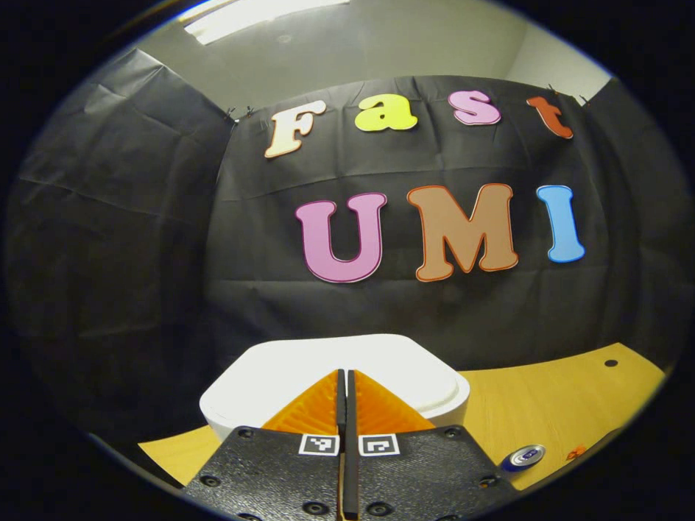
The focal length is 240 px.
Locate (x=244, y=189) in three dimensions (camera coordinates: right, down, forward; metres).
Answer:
(-0.410, -0.319, 0.819)

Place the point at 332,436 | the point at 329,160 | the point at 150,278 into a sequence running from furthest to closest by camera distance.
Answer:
the point at 329,160, the point at 150,278, the point at 332,436

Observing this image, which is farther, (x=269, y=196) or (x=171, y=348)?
(x=269, y=196)

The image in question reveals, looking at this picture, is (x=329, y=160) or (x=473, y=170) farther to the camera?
(x=329, y=160)

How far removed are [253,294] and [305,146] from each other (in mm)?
637

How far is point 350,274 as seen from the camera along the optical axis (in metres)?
0.684

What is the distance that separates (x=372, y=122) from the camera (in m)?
0.692

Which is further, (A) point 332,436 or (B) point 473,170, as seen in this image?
(B) point 473,170

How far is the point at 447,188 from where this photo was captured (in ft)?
1.969

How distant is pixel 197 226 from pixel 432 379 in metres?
0.903

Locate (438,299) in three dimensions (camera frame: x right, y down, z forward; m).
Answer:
(0.254, 0.123, 0.609)

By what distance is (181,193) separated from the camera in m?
0.639

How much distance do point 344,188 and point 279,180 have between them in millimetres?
264

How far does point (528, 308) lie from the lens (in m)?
0.522

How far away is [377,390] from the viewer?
0.114m

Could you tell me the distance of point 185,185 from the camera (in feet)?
2.138

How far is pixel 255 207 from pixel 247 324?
49.6 cm

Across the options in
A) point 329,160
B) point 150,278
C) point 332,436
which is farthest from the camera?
point 329,160

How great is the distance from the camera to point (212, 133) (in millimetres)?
743

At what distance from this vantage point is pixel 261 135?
83.1 cm

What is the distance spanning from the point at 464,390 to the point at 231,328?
0.855m

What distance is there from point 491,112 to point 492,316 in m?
0.806

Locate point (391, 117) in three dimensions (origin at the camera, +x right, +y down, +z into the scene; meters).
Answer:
(0.154, -0.580, 0.674)
